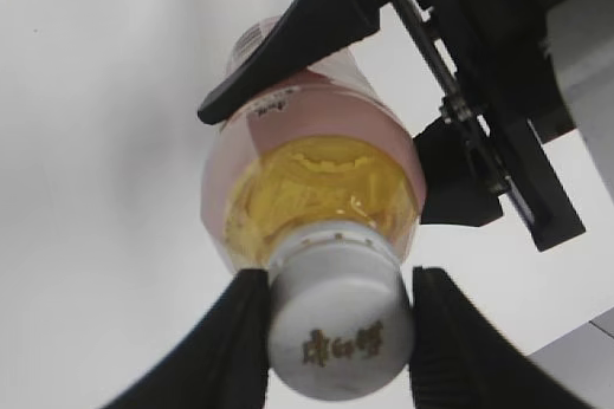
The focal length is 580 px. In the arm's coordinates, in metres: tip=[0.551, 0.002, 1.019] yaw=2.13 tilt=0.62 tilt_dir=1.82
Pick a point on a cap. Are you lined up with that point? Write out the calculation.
Cap: at (341, 335)
Spot straight below the gripper: (50, 11)
Gap right in the image ~ -0.008 m, after correcting for the viewing angle (in raw pixels, the point is right of the landing spot)
Gap up in the image ~ 0.011 m, after correcting for the viewing angle (in raw pixels, the point is below the landing spot)
Image right, in the arm's axes = (cos(yaw), sin(yaw)) = (cos(2.13), sin(2.13)) = (-0.531, 0.848)
Image up, in the arm's axes = (-sin(yaw), cos(yaw)) = (-0.848, -0.531)
Move = gap right * image right + gap up * image up = -0.008 * (-0.531, 0.848) + 0.011 * (-0.848, -0.531) = (-0.005, -0.013) m
Goal = tip + move = (0.551, 0.002) + (-0.005, -0.013) = (0.546, -0.011) m
Distance to move = sqrt((-0.005)**2 + (-0.013)**2) = 0.014 m
Lined up (within 0.02 m)? 0.014 < 0.02, so yes
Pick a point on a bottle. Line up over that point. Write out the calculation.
Bottle: at (322, 169)
Spot straight below the gripper: (50, 11)
Gap right in the image ~ 0.011 m
Gap up in the image ~ 0.020 m, after correcting for the viewing angle (in raw pixels, the point is below the landing spot)
Image right, in the arm's axes = (cos(yaw), sin(yaw)) = (cos(2.13), sin(2.13)) = (-0.531, 0.848)
Image up, in the arm's axes = (-sin(yaw), cos(yaw)) = (-0.848, -0.531)
Move = gap right * image right + gap up * image up = 0.011 * (-0.531, 0.848) + 0.020 * (-0.848, -0.531) = (-0.023, -0.001) m
Goal = tip + move = (0.551, 0.002) + (-0.023, -0.001) = (0.528, 0.001) m
Distance to move = sqrt((-0.023)**2 + (-0.001)**2) = 0.023 m
Lined up already (within 0.02 m)? 0.023 >= 0.02, so no
